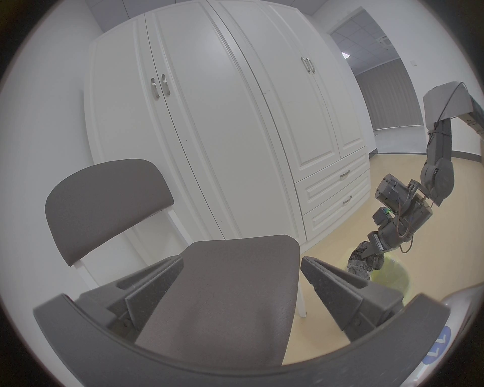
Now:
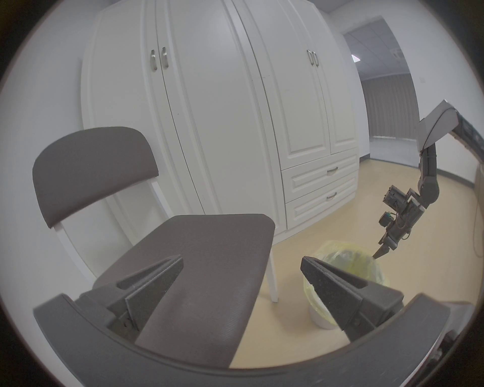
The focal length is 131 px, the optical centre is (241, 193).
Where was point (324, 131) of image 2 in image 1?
[331, 137]
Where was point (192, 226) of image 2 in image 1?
[214, 254]
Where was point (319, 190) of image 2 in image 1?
[334, 196]
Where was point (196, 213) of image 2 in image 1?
[215, 236]
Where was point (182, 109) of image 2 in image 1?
[190, 135]
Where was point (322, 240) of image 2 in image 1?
[343, 248]
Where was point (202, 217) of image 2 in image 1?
[223, 243]
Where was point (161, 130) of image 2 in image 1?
[171, 159]
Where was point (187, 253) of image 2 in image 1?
[215, 284]
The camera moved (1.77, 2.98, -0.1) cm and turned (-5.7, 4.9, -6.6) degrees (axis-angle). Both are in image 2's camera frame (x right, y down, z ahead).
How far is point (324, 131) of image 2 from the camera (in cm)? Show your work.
Match in image 1: (331, 137)
Lens distortion: too large to triangulate
Depth by eye ≈ 63.6 cm
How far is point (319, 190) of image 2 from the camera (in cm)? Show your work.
Match in image 1: (334, 196)
Lens distortion: too large to triangulate
Depth by eye ≈ 74.3 cm
